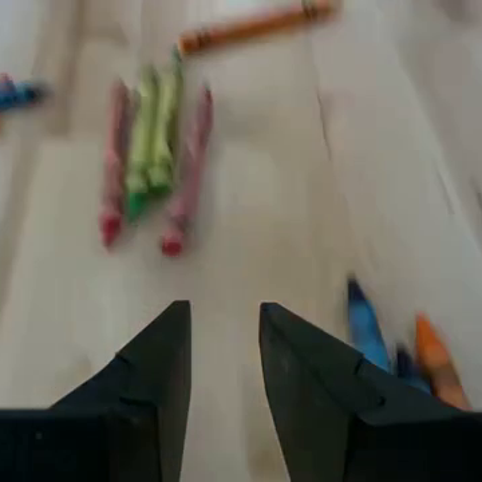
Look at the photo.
If the red crayon at pixel [185, 200] and the blue crayon at pixel [366, 336] traded places in a tray, with the blue crayon at pixel [366, 336] moving to where the red crayon at pixel [185, 200] is, which way in the image would the blue crayon at pixel [366, 336] move, right or left?
Answer: left
Suppose I mirror this picture across its vertical axis. Would the blue crayon at pixel [366, 336] then appear on the left or right?
Answer: left
